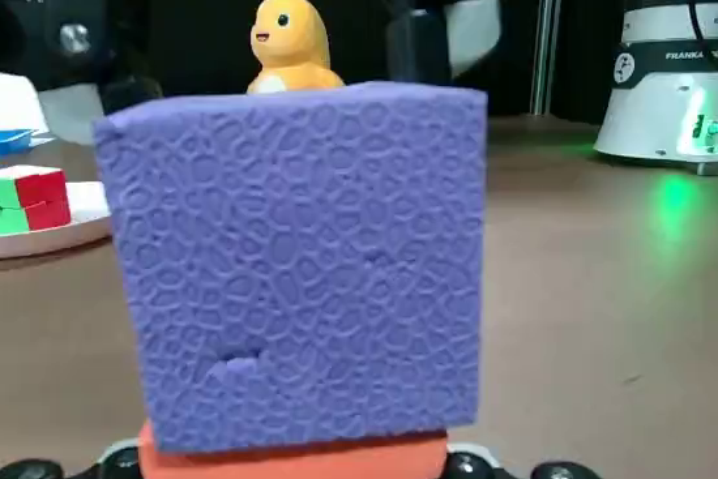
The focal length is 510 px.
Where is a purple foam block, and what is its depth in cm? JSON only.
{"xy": [298, 231], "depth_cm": 8.0}
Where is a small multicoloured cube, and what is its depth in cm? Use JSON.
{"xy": [20, 199], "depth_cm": 39.7}
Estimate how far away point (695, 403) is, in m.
0.20
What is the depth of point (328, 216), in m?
0.08
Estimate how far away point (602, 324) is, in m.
0.26
